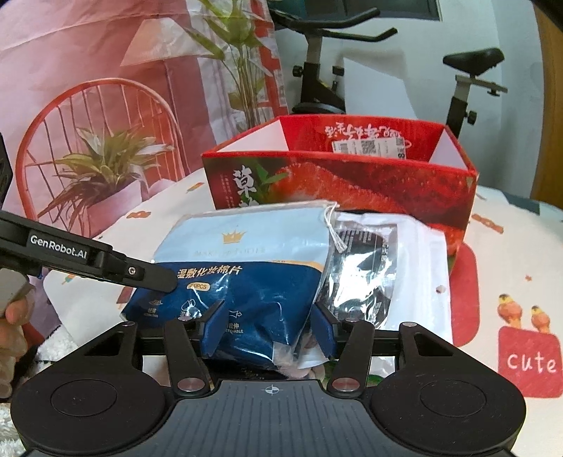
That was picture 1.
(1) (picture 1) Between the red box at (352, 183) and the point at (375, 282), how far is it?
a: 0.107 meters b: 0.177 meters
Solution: a
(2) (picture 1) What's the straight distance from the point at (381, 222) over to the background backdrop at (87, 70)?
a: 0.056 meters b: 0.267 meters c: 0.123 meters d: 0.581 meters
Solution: d
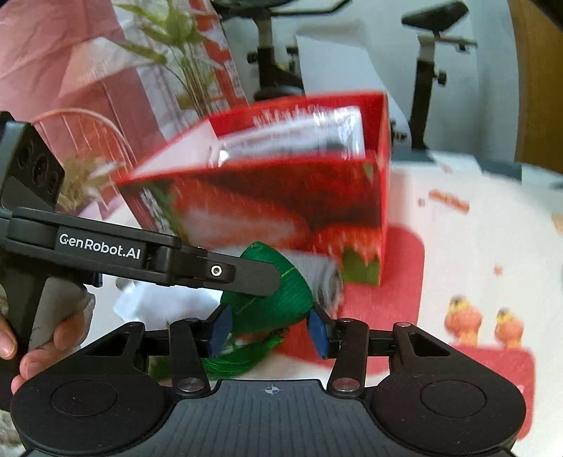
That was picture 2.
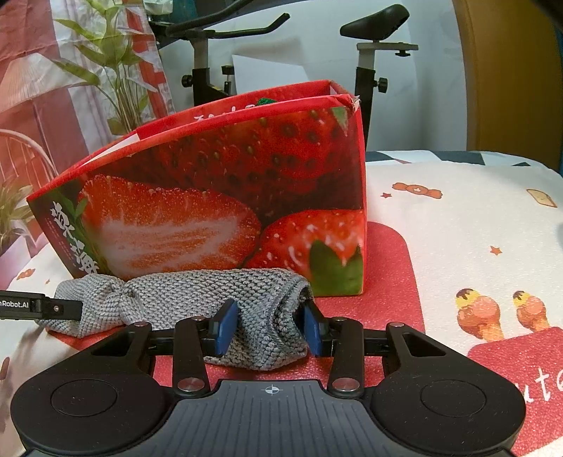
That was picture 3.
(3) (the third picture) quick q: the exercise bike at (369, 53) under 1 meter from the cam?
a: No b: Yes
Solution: b
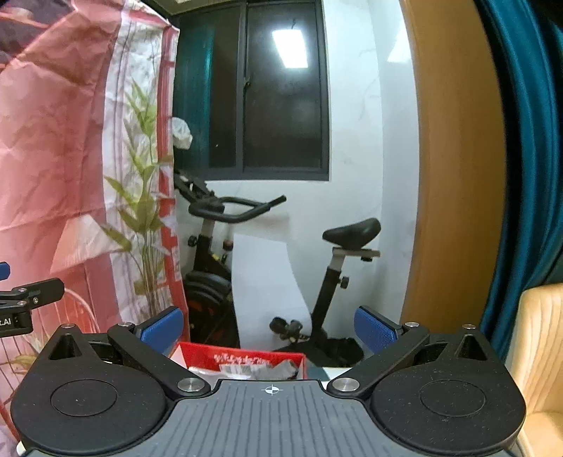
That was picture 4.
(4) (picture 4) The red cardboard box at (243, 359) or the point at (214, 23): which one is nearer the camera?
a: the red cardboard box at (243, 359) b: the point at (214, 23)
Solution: a
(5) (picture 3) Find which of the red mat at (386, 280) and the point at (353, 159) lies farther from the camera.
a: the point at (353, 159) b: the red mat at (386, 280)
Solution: b
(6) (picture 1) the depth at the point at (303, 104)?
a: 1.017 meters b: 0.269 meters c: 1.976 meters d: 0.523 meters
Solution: a
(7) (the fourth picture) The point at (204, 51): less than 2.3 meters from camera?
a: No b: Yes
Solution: b
